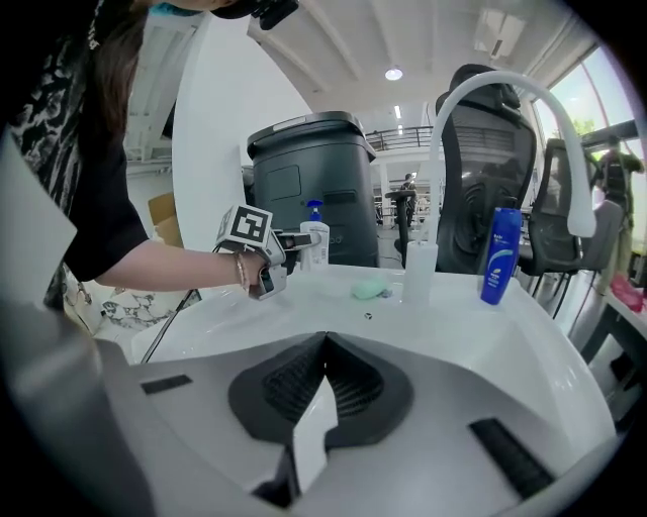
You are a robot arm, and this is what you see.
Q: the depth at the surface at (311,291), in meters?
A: 0.343 m.
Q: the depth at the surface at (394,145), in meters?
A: 4.395 m.
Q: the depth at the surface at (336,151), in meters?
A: 0.512 m.
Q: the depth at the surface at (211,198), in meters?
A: 0.478 m.
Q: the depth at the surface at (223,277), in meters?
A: 0.221 m.
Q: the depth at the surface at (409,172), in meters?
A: 4.394 m.
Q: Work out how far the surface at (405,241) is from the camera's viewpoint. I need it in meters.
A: 0.681 m.
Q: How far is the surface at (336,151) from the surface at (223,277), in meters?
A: 0.562 m.
